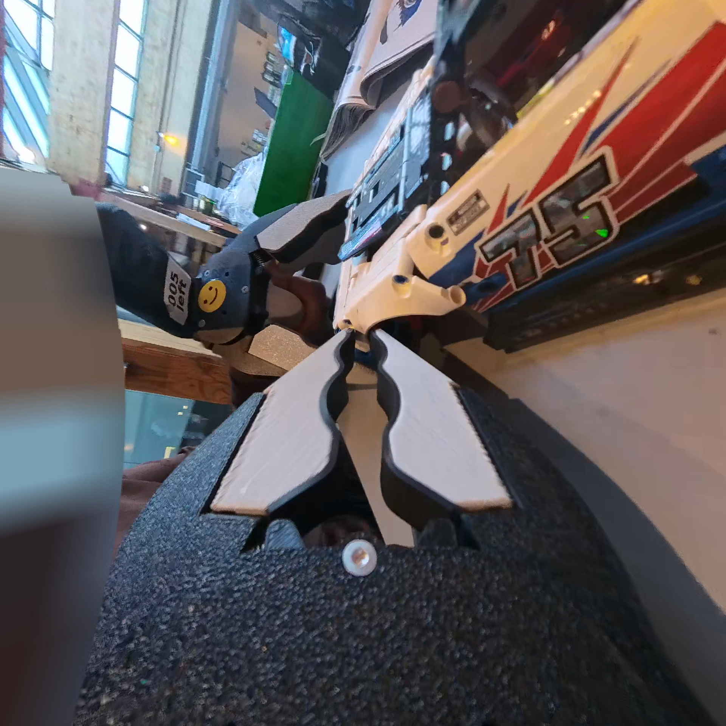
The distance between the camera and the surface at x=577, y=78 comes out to 6.1 centimetres.
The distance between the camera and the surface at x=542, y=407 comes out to 10.1 centimetres.
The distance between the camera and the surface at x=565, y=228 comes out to 7.7 centimetres.
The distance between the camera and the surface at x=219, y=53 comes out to 493.8 centimetres.
